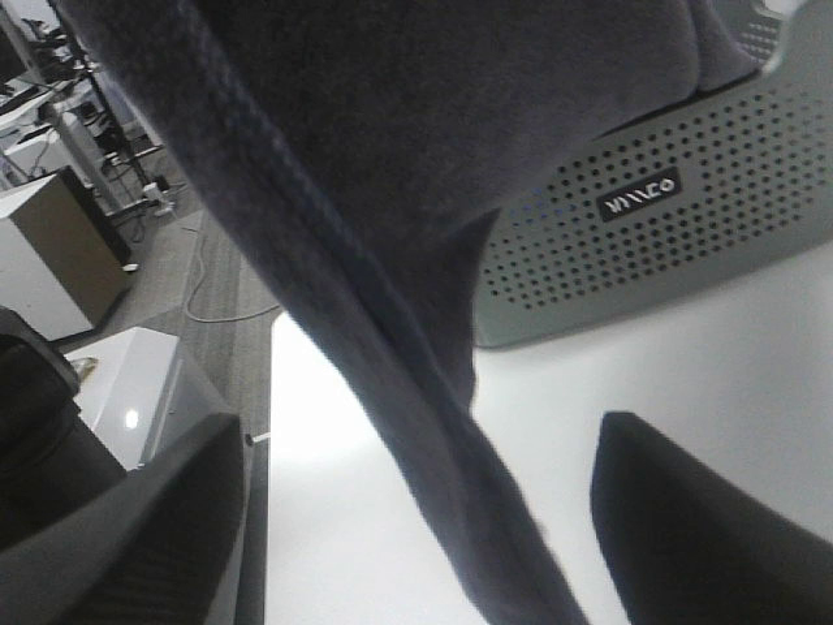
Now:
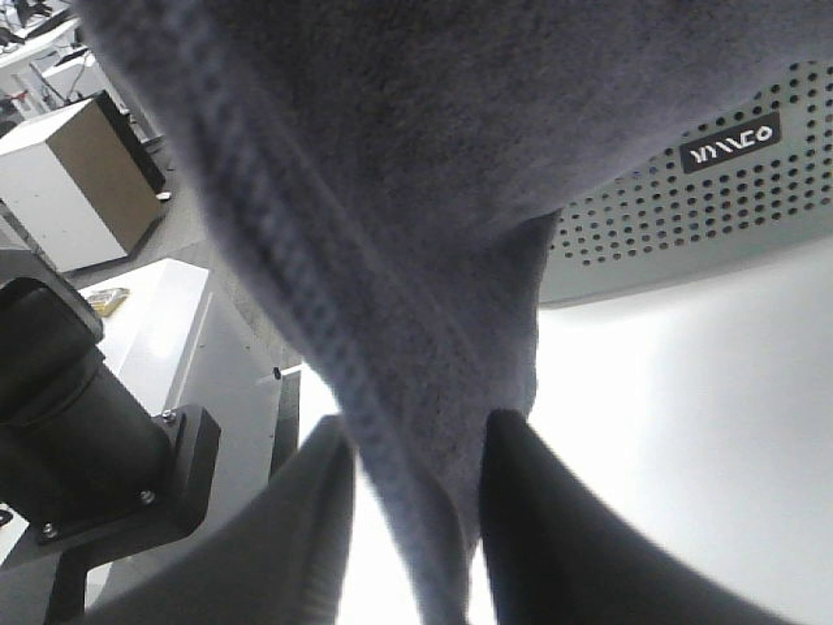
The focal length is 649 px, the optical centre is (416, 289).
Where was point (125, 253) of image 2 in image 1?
[92, 325]
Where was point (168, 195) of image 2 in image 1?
[135, 267]
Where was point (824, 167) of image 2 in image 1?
[724, 213]
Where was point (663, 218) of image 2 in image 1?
[590, 263]
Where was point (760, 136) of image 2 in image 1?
[664, 187]
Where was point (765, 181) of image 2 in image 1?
[675, 227]
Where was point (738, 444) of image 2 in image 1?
hidden
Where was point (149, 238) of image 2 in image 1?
[115, 310]
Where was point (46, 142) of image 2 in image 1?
[10, 217]
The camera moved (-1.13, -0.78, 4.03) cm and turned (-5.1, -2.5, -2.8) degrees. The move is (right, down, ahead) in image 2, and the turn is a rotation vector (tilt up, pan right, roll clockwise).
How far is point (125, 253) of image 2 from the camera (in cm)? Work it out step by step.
Match in image 1: (92, 325)
Lens distortion: small
Without the rotation = (92, 325) rotated by (5.1, 2.5, 2.8) degrees = (127, 252)
Parallax in x = 127 - 125 = 2 px, too small to triangulate
Estimated depth: about 258.0 cm
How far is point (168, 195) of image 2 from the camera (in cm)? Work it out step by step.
Match in image 1: (135, 267)
Lens distortion: small
Without the rotation = (135, 267) rotated by (5.1, 2.5, 2.8) degrees = (169, 197)
Parallax in y = 197 - 195 = 2 px, too small to triangulate
Estimated depth: about 298.9 cm
